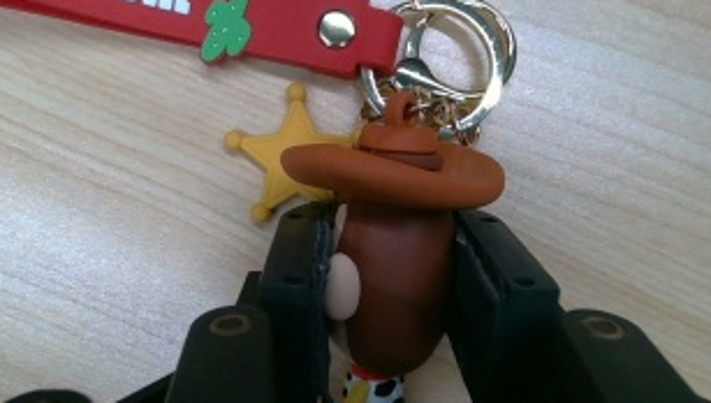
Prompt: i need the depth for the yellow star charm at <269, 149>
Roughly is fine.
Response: 11 cm

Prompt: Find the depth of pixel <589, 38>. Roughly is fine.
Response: 12 cm

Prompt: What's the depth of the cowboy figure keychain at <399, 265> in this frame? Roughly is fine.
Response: 8 cm

